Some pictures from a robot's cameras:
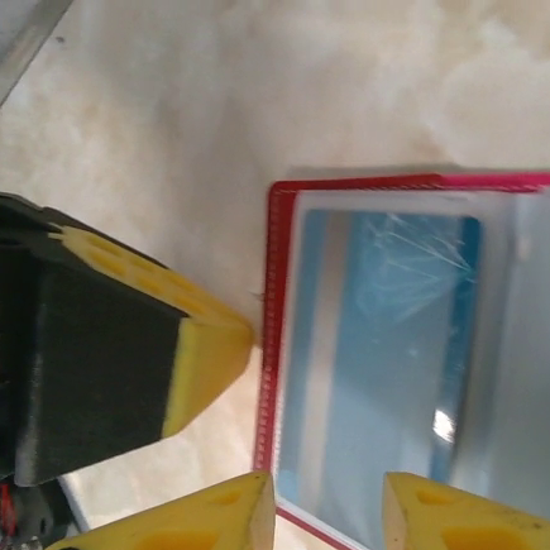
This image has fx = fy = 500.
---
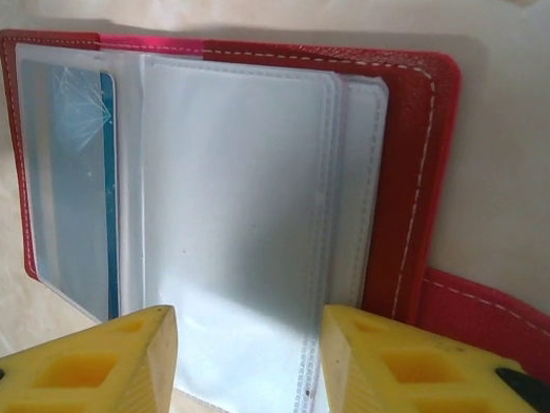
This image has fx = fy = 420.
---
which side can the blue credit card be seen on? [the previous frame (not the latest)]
right
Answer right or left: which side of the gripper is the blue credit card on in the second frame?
left
